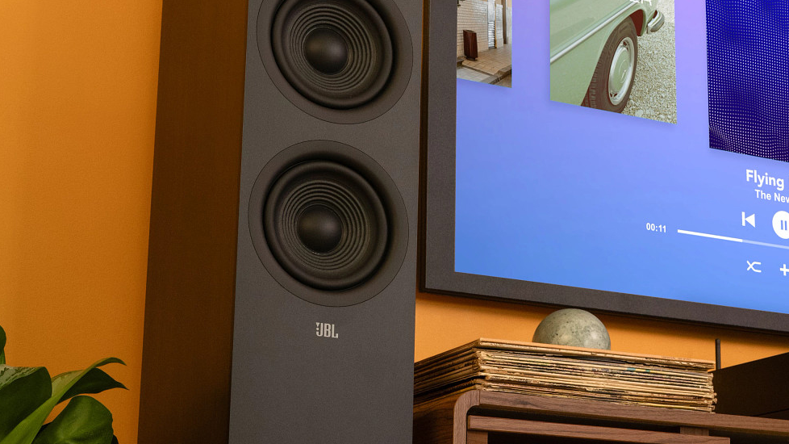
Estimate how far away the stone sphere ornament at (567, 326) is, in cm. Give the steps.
Endpoints: (533, 332), (610, 339)
Actual size: about 9.5 cm
Apparent size = sqrt((610 - 533)^2 + (339 - 332)^2) = 77 px
Focal length: about 1370 px
Depth = focal length * actual size / apparent size = 1370 * 9.5 / 77 = 169.0 cm
